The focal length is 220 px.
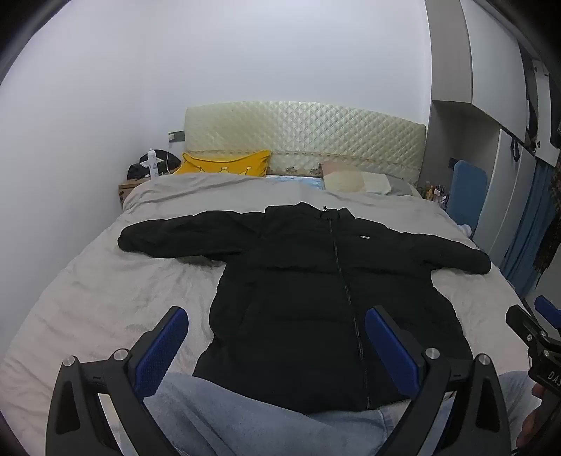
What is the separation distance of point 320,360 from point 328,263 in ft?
0.916

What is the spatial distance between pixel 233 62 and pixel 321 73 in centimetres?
62.3

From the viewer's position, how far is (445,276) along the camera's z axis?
1.805 ft

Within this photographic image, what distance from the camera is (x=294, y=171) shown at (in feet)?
4.674

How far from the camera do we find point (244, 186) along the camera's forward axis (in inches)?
42.76

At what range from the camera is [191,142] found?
4.453ft

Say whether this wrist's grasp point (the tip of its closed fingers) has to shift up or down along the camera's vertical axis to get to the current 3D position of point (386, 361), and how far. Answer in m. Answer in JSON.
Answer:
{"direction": "down", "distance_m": 0.019}

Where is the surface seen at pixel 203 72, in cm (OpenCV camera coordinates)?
(-54.4, -126.5, 114.2)

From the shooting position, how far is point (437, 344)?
0.314m

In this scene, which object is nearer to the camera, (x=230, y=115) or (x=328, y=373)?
(x=328, y=373)

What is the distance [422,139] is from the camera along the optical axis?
1.182m

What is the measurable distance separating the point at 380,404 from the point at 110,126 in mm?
1909

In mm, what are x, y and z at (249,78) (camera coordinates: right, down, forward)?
(-200, -1159, 1167)

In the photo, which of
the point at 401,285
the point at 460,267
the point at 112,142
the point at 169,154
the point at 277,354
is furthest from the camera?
the point at 169,154

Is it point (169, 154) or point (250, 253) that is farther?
point (169, 154)

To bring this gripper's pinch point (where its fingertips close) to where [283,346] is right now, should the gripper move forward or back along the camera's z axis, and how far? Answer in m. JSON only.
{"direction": "forward", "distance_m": 0.203}

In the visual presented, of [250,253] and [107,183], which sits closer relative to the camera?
[250,253]

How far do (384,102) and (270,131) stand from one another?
0.858m

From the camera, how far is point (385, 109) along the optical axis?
118.4 centimetres

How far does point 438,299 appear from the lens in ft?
1.411

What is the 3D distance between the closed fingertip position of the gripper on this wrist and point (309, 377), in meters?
0.237

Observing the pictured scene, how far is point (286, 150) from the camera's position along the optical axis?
1360mm

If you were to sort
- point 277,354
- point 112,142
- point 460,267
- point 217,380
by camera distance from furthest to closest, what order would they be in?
point 112,142 > point 460,267 > point 277,354 > point 217,380

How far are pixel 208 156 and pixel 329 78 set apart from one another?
1.016 m

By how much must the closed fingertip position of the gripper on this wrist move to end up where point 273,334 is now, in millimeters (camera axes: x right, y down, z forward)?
(-7, 122, 225)

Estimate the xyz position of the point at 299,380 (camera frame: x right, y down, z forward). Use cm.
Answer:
(3.3, 20.9, 28.4)

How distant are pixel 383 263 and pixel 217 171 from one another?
3.652ft
